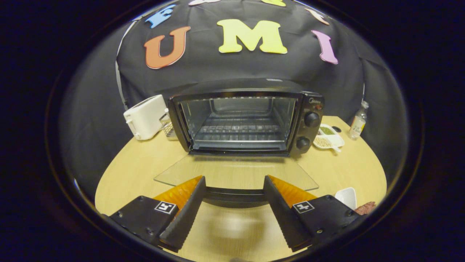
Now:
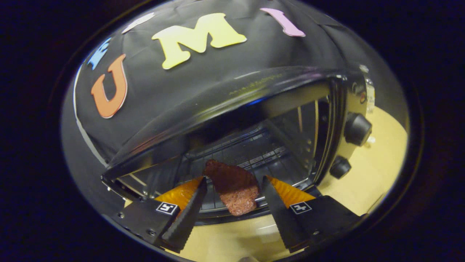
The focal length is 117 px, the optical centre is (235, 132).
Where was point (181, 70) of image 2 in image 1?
[230, 57]
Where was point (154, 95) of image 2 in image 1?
[202, 67]
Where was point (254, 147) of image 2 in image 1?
[260, 122]
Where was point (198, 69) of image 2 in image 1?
[243, 61]
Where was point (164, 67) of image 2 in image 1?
[219, 50]
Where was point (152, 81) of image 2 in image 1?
[205, 56]
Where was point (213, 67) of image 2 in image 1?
[254, 64]
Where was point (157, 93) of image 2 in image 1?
[206, 67]
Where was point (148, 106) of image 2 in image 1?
[194, 73]
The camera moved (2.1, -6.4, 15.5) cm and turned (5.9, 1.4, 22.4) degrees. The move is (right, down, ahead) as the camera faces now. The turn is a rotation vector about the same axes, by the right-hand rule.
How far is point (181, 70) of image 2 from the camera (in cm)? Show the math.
Same point in image 1: (230, 57)
Lens distortion: too large to triangulate
Estimated depth ≈ 34.5 cm
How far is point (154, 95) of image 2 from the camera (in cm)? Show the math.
Same point in image 1: (202, 67)
Lens distortion: too large to triangulate
Estimated depth ≈ 35.2 cm
